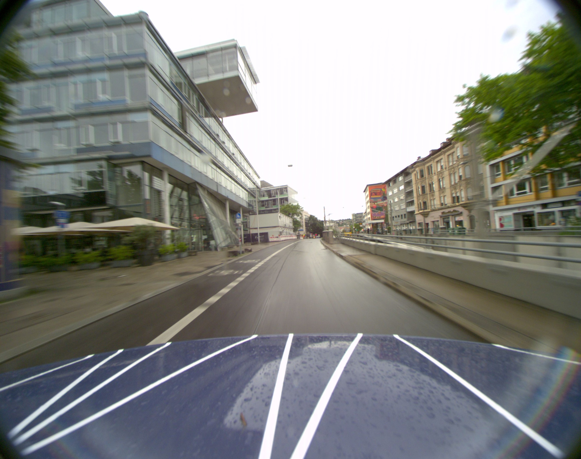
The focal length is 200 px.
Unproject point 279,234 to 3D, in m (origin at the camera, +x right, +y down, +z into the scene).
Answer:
(-2.40, 0.56, 40.18)

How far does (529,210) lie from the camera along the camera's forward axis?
25.7 m

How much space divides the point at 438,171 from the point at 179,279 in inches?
1982

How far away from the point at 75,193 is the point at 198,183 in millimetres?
9955

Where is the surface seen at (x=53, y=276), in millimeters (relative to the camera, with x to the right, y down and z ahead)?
(-12602, 2350, 10770)

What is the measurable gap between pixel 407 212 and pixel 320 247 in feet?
151

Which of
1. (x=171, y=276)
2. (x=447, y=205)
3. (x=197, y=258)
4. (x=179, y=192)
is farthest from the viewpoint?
(x=447, y=205)

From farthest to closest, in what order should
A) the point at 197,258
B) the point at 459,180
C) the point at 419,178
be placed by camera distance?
the point at 419,178 → the point at 459,180 → the point at 197,258

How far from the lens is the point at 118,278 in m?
8.91

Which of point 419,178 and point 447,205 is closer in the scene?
point 447,205

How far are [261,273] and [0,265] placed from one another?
7.14 metres

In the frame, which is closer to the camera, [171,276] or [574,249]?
[171,276]

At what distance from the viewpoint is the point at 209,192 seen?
27.0 m

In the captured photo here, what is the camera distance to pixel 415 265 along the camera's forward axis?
21.6 feet

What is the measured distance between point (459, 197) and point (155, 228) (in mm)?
49234

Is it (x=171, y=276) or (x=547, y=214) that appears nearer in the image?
(x=171, y=276)

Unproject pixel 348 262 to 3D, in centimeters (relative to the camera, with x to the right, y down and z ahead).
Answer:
(268, 145, 961)

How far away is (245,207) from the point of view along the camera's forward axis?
43496 mm

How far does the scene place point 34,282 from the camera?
915cm

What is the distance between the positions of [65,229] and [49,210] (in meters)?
6.10

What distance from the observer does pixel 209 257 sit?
1500 centimetres

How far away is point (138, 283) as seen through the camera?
25.0 feet

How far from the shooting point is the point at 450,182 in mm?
38655
